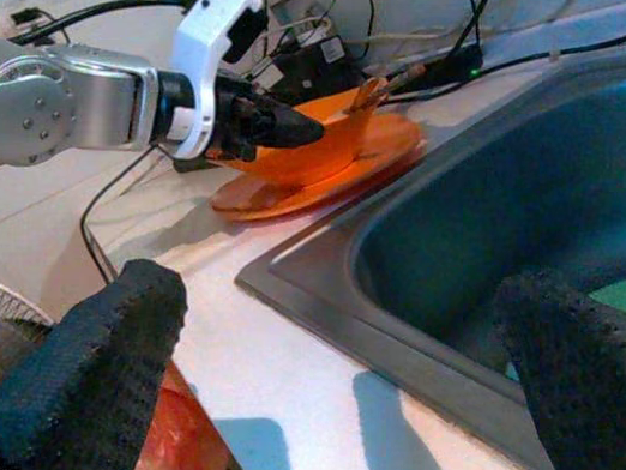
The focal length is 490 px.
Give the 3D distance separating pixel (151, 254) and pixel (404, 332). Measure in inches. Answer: 14.0 inches
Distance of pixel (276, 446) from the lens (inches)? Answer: 7.7 inches
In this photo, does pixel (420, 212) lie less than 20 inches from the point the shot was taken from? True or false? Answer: True
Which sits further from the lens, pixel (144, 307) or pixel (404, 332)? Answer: Pixel (404, 332)
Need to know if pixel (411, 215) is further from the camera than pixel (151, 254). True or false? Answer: False
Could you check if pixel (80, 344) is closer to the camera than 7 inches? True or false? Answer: True
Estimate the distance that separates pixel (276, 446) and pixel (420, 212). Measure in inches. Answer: 9.4 inches
